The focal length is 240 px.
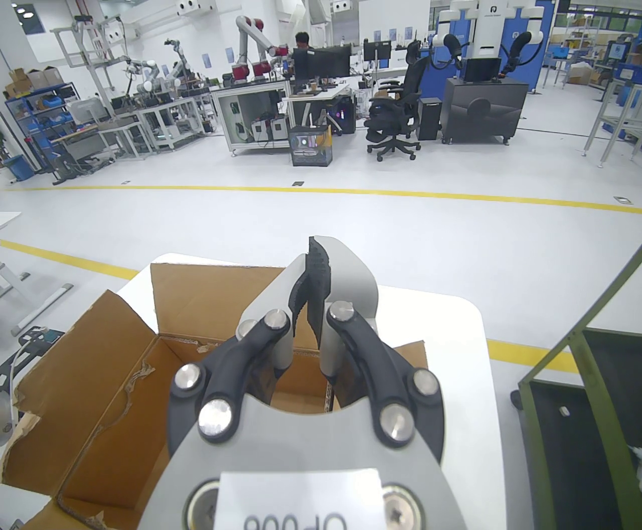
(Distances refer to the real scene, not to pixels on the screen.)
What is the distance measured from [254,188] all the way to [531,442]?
8.828 ft

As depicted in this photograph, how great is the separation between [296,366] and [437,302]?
371 millimetres

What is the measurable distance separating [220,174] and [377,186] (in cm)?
200.9

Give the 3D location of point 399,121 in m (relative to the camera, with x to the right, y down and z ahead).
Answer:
(0.973, -1.474, 2.544)

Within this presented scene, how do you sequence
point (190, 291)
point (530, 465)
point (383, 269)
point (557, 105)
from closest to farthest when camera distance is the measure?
1. point (190, 291)
2. point (530, 465)
3. point (383, 269)
4. point (557, 105)

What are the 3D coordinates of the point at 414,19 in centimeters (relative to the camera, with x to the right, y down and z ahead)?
(199.7, -452.1, 419.3)

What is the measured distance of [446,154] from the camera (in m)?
2.70

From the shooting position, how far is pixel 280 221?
2058mm

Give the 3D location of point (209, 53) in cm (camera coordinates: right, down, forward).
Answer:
(-208.5, -422.9, 478.6)

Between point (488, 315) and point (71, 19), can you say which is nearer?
point (488, 315)

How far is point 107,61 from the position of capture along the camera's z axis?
407.7 centimetres

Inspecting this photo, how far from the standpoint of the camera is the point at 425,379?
0.07 m

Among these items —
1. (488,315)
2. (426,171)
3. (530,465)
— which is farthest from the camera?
(426,171)

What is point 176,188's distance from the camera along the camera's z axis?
9.602ft

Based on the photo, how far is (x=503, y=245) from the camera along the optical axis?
150.2 centimetres

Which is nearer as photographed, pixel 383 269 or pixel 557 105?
pixel 383 269

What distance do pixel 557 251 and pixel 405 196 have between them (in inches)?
44.74

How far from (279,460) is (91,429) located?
0.40 metres

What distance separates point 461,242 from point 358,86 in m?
3.86

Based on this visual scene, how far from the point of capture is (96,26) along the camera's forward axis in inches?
155.18

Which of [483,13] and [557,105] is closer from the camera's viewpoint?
[483,13]

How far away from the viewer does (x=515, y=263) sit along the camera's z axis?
4.507 feet

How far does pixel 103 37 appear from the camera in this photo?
4042 mm
